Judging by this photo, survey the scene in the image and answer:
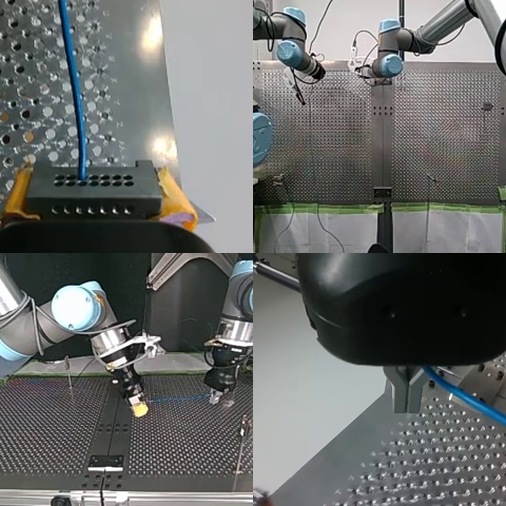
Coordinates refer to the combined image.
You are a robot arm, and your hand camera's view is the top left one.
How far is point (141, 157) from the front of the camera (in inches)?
13.31

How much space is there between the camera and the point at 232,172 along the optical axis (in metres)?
0.374

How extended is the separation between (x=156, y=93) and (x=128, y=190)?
0.237 meters

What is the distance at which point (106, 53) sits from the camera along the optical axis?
0.334 metres

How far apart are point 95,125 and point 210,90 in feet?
0.398

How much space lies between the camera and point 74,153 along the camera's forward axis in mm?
325

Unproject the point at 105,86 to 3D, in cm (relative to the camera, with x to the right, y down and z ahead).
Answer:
(-1.9, -3.6, 33.3)

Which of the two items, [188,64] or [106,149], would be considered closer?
[106,149]

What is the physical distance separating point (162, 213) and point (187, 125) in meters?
0.261

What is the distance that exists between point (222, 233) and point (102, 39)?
218 millimetres

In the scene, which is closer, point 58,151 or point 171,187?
point 171,187

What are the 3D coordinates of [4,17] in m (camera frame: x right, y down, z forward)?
(-0.107, -0.095, 0.316)

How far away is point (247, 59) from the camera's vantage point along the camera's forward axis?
378 millimetres

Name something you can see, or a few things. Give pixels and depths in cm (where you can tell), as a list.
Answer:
- blue cable (74, 76)
- black connector (95, 190): 11.1 cm

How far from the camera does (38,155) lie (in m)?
0.320

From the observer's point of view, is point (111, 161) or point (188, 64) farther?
point (188, 64)

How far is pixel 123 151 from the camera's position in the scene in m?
0.335

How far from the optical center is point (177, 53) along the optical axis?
1.193 ft
